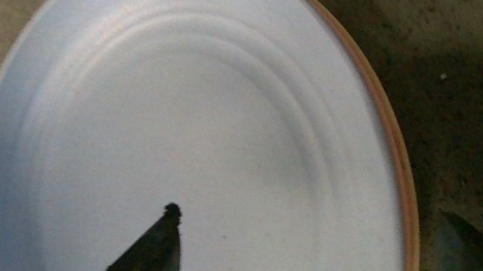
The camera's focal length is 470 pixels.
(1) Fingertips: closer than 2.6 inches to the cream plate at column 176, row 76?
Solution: No
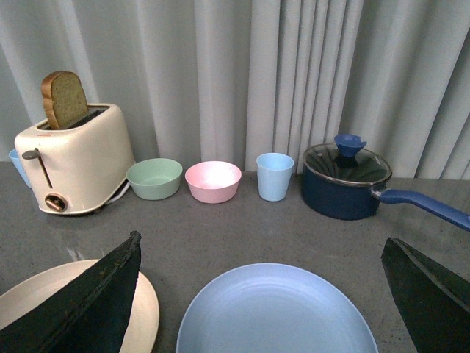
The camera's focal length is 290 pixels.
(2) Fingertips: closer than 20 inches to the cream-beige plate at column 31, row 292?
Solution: Yes
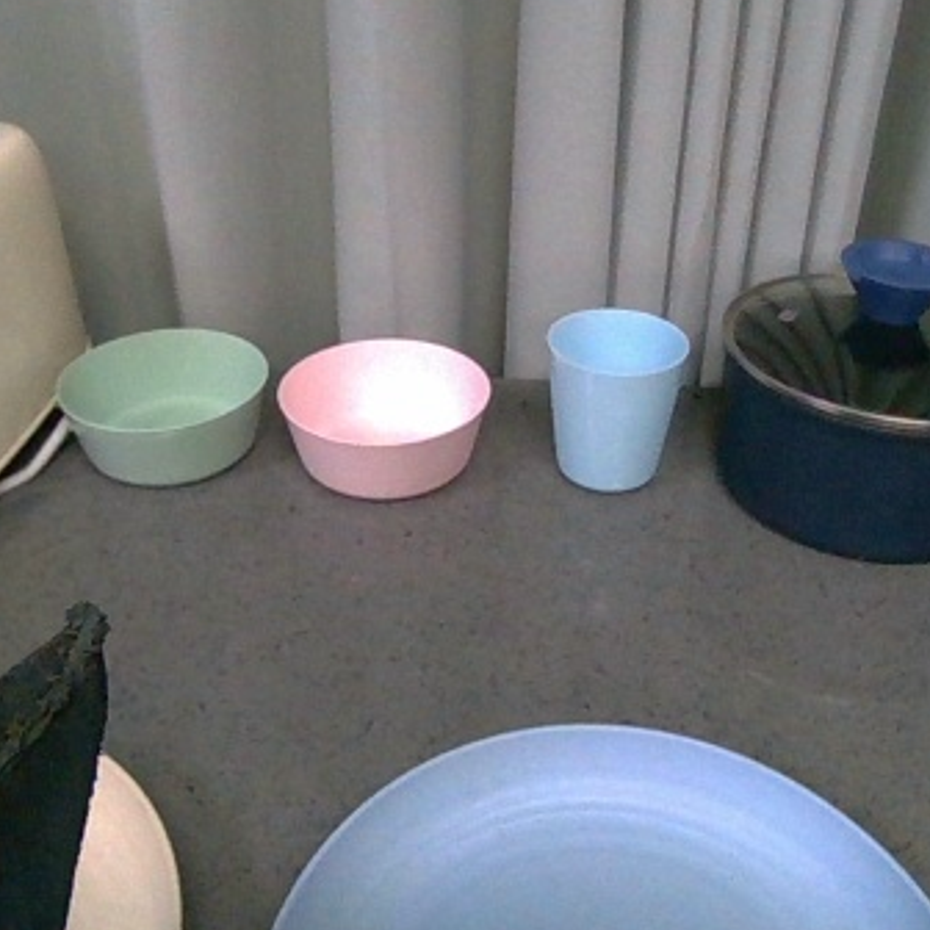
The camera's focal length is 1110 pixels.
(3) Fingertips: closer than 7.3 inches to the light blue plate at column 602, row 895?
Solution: No
